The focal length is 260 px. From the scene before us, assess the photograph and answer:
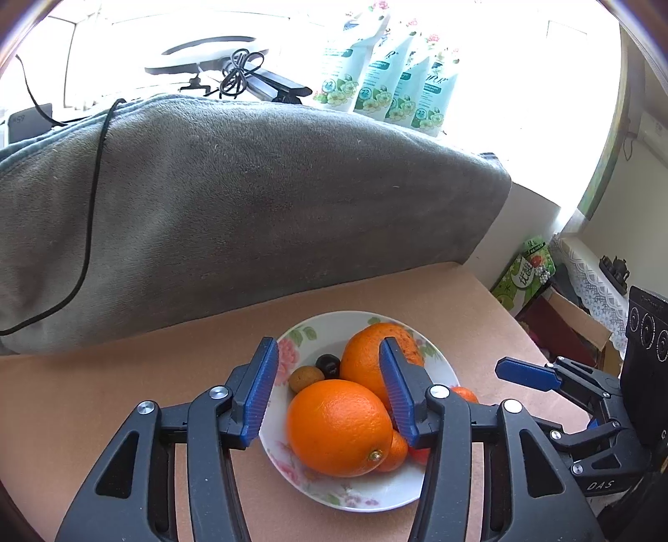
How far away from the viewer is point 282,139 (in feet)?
0.480

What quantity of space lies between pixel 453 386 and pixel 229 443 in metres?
0.209

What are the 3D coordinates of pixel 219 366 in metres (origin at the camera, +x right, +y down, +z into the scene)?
(-0.096, 0.078, 0.200)

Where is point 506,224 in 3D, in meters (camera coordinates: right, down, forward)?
(0.394, -0.116, 0.461)

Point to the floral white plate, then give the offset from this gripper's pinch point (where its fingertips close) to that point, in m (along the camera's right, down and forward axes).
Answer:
(367, 495), offset (0.027, 0.117, -0.003)

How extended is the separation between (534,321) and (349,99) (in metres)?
0.777

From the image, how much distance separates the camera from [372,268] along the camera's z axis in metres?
0.305

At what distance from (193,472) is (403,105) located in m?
0.494

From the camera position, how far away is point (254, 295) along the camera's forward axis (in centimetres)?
23.5

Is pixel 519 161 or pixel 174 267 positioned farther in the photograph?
pixel 519 161

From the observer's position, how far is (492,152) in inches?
12.53

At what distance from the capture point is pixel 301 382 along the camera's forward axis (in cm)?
18.3

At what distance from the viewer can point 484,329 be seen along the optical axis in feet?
1.013

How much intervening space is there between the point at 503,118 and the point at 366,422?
2.040m

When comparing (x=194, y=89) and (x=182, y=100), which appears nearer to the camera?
(x=182, y=100)

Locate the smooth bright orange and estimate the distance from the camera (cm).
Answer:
[340,427], 12.1 cm

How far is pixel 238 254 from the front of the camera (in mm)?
182

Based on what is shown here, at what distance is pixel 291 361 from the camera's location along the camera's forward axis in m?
0.204

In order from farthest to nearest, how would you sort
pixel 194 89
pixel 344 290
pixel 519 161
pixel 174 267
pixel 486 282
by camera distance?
1. pixel 519 161
2. pixel 486 282
3. pixel 194 89
4. pixel 344 290
5. pixel 174 267
